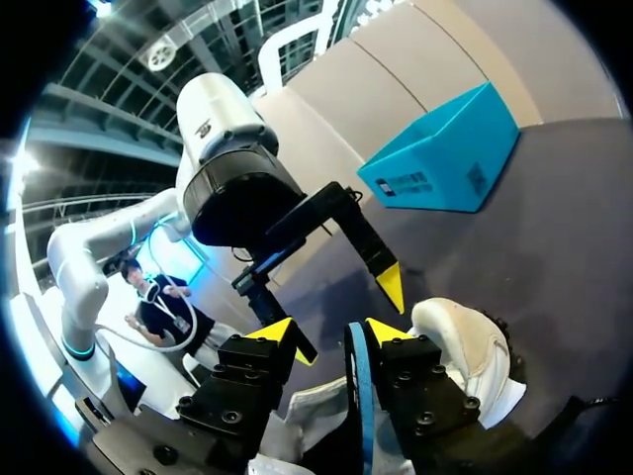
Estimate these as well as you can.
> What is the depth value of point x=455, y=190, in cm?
28.5 cm
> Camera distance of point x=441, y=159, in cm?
25.9 cm
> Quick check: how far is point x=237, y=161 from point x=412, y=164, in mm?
314 mm
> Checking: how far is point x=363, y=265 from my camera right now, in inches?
17.8 in
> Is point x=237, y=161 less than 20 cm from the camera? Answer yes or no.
yes
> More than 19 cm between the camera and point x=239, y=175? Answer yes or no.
no
